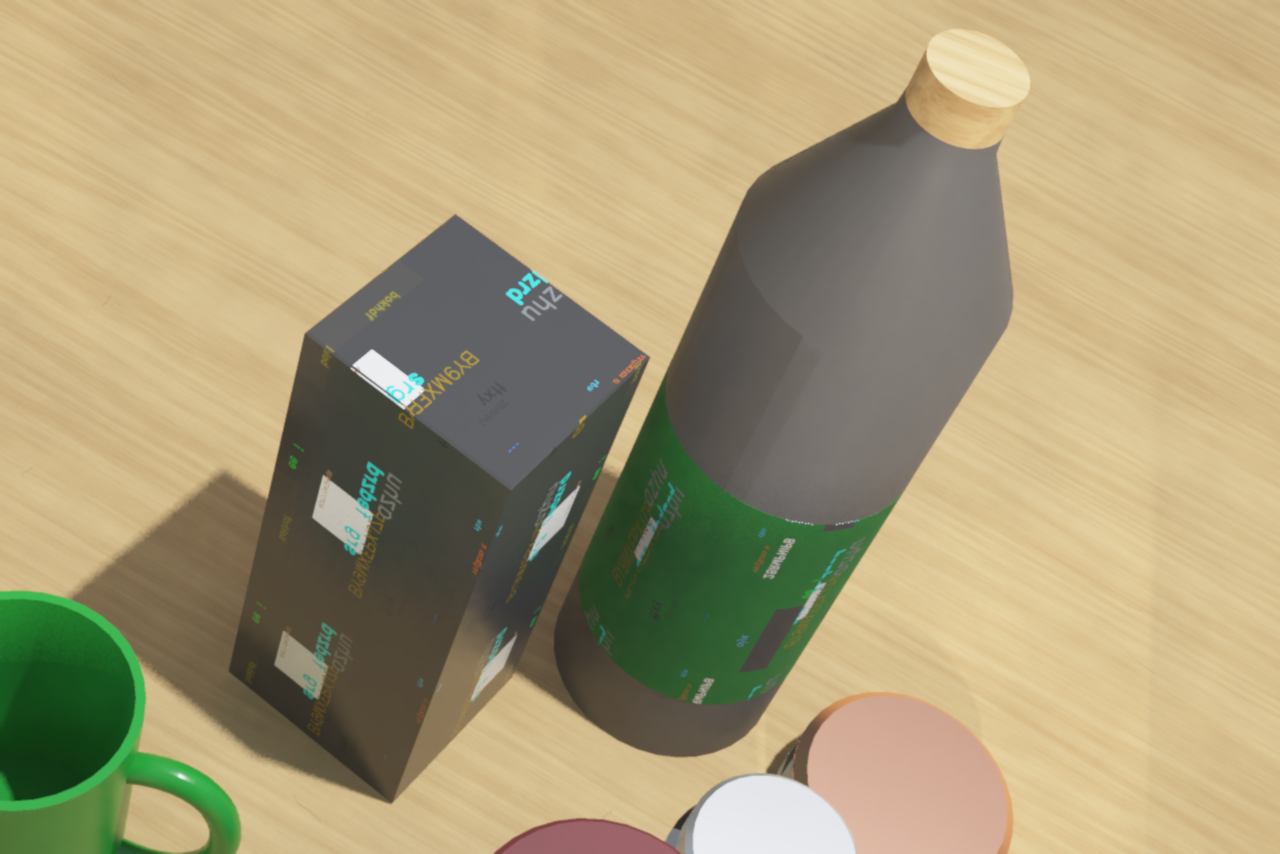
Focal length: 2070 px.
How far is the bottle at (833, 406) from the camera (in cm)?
64.7
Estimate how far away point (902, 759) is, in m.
0.755
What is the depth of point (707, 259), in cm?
93.3
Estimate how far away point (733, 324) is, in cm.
61.5
